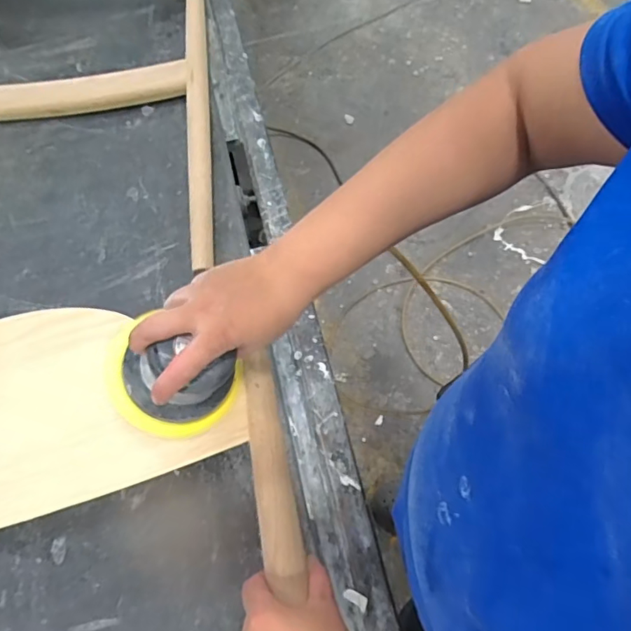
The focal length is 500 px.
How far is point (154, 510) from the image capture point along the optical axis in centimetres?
63.0

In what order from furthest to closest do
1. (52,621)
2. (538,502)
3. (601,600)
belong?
(52,621) → (538,502) → (601,600)

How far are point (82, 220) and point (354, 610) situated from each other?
678 mm

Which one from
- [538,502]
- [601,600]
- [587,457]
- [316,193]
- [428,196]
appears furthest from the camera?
[316,193]

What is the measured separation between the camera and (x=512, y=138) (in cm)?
34.8

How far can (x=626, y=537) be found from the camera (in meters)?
0.180

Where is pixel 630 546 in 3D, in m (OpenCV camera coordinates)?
(0.113, 0.083, 0.178)

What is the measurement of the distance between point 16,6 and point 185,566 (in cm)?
112.1

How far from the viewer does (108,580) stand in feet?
1.979

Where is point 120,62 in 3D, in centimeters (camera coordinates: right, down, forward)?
(-36.9, -48.1, 95.0)

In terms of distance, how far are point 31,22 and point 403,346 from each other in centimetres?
114.0

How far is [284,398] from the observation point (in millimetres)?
681

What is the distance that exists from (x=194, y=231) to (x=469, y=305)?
977 millimetres

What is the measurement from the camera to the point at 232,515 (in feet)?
2.051

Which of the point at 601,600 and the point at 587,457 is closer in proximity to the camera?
the point at 601,600

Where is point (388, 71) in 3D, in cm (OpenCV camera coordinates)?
(26.8, -89.0, 179.0)

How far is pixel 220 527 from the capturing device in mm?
621

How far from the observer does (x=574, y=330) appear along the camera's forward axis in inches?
8.34

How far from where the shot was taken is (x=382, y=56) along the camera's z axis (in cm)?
181.6

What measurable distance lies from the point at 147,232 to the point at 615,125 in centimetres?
67.1

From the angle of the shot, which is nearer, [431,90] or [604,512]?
[604,512]

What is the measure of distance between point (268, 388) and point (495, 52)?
1.825m
